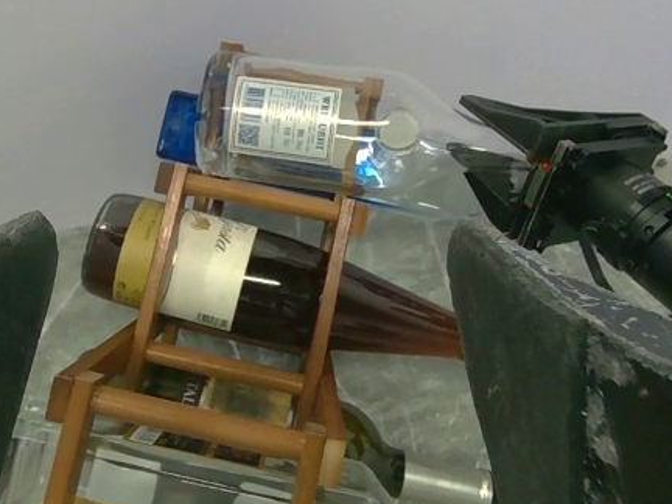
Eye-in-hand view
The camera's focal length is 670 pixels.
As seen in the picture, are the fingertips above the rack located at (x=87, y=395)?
Yes.
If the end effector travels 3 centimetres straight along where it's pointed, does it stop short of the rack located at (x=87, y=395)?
No.
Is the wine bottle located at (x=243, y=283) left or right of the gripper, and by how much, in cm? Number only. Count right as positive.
-1.6
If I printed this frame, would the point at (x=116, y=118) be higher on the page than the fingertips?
Yes.
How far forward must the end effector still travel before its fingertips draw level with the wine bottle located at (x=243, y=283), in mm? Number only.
124
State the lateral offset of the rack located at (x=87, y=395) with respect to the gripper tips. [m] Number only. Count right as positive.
-0.076
